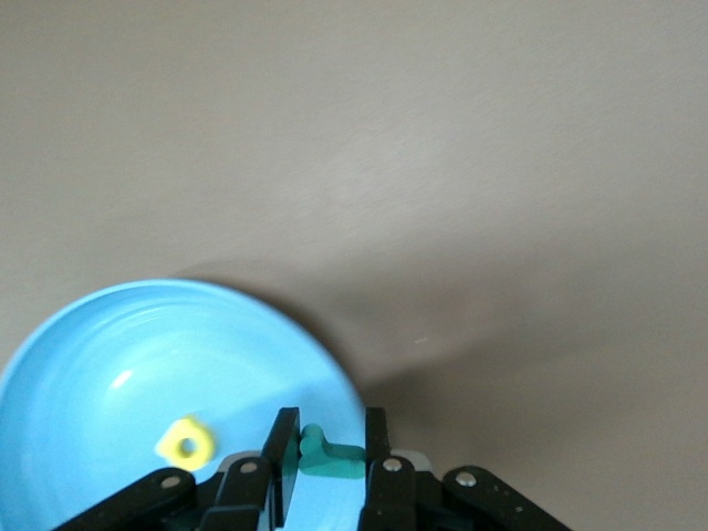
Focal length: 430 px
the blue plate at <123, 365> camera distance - 0.23 m
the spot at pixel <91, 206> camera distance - 0.23 m
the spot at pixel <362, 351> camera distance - 0.22 m
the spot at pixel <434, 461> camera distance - 0.22 m
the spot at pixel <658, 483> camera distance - 0.21 m
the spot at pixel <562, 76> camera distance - 0.20 m
